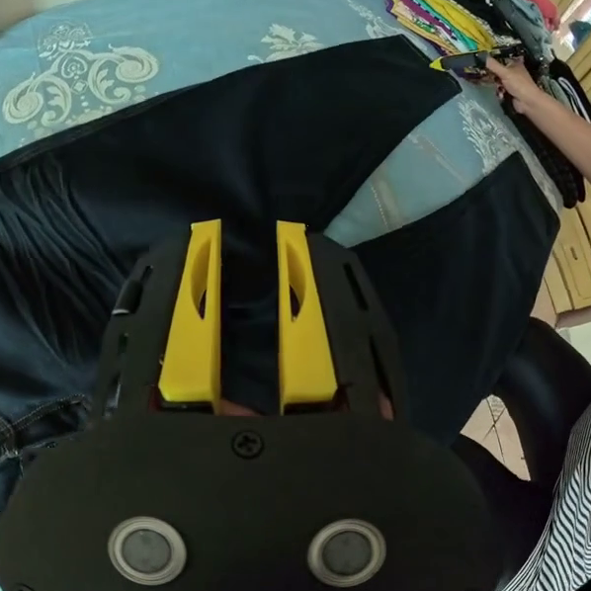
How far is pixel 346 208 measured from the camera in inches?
15.10

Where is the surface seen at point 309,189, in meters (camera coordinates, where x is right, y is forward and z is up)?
(0.022, 0.360, 0.143)

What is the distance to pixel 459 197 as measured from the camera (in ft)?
1.56

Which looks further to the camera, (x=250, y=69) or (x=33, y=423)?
(x=250, y=69)

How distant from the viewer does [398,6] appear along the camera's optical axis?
0.60 meters

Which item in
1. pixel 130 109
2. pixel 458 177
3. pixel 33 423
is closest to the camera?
pixel 33 423

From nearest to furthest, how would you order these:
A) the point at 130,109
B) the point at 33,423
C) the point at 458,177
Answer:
the point at 33,423 < the point at 130,109 < the point at 458,177

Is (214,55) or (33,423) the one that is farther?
(214,55)

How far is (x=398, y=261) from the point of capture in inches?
15.01

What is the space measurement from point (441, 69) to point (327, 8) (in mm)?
390

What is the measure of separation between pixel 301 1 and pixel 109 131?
70.1 centimetres

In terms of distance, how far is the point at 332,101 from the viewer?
406mm

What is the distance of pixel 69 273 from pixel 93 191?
10.4 cm

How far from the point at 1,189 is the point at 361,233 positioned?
0.49 meters

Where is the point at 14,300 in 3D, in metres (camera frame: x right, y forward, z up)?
(-0.300, 0.202, -0.026)

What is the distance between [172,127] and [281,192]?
176 mm

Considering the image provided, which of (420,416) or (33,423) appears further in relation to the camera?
(420,416)

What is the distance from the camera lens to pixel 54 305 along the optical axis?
22.3cm

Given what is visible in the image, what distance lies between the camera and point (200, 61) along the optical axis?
34.7cm

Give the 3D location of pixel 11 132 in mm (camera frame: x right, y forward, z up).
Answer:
(-428, 219, 224)

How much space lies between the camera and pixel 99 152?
0.849 ft

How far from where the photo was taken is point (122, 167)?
268mm

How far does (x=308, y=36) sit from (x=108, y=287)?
0.66 m
